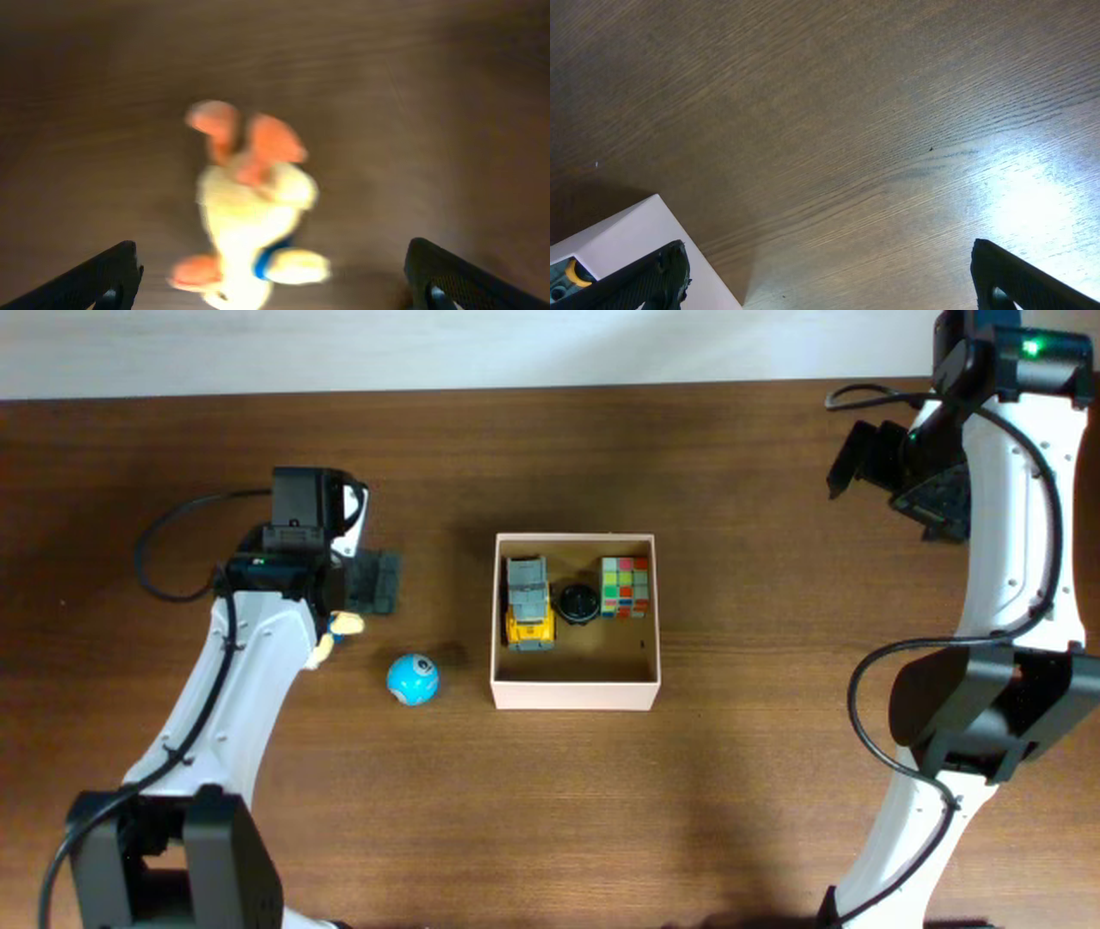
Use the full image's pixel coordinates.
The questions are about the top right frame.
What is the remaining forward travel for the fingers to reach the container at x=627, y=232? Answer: Along the tool axis, the container at x=627, y=232 sits beyond the tool tip by 13.5 cm.
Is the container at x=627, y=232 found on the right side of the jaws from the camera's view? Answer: No.
